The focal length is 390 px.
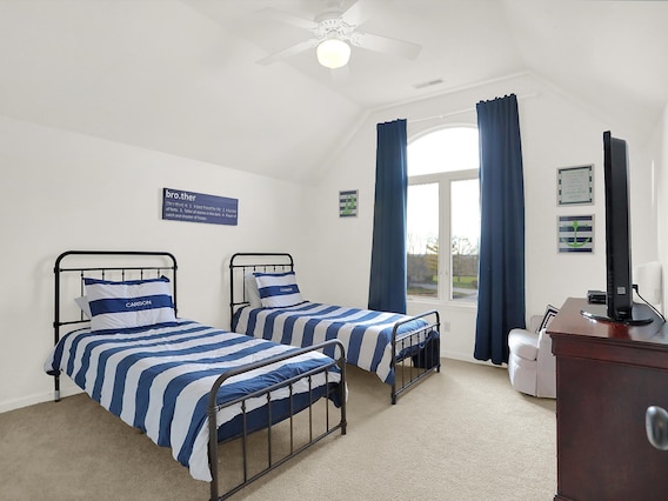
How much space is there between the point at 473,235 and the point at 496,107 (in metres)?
1.37

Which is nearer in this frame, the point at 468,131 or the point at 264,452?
the point at 264,452

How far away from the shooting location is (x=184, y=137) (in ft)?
12.6

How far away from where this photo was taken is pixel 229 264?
4490mm

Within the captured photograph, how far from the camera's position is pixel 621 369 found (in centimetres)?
152

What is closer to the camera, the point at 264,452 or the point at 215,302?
the point at 264,452

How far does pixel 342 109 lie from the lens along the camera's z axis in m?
4.82

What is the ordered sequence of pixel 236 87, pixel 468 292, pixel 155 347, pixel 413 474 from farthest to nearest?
pixel 468 292
pixel 236 87
pixel 155 347
pixel 413 474

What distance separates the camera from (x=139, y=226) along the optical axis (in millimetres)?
3664

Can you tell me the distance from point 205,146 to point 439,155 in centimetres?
274

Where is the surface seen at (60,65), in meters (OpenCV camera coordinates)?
(-2.00, -1.35, 2.77)

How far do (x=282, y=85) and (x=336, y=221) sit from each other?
1979 mm

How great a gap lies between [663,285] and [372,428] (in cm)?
193

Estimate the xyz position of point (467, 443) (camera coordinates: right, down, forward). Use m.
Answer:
(0.86, 1.24, 2.54)

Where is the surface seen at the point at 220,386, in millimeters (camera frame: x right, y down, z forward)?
(-553, 660, 1872)

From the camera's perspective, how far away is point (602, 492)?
1561mm

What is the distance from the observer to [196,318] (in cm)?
413

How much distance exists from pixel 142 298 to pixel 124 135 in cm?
149

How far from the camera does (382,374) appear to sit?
3.17 meters

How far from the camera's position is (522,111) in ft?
13.3

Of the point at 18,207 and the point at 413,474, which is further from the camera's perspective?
the point at 18,207

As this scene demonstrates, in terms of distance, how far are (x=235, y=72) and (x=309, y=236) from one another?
2.54m

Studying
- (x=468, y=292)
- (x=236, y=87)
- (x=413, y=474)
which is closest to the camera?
(x=413, y=474)
